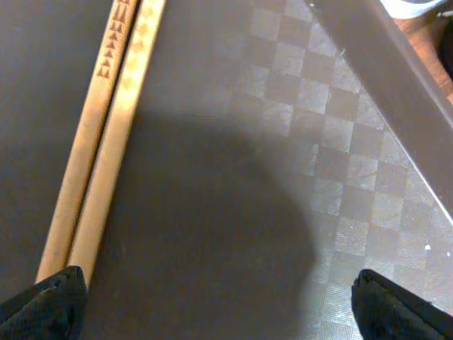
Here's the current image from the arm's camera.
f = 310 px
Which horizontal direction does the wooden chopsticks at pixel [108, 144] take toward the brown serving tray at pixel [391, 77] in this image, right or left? right
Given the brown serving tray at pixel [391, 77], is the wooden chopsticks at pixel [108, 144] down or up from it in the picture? down
